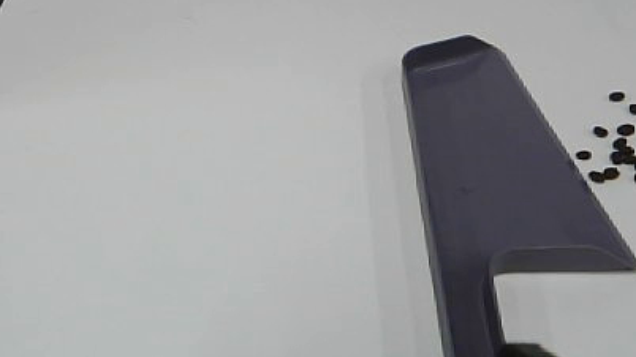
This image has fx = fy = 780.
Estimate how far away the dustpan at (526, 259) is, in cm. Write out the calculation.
Real size ≈ 11.6 cm
Endpoints: (433, 274), (626, 244)
Apparent size = √((626 − 433)² + (274 − 244)²) = 195 px
Distance = focal length × real size ÷ apparent size = 780 × 11.6 ÷ 195 = 46.4 cm
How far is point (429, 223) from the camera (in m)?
0.466
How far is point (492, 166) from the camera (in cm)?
50.1
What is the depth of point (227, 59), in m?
0.610
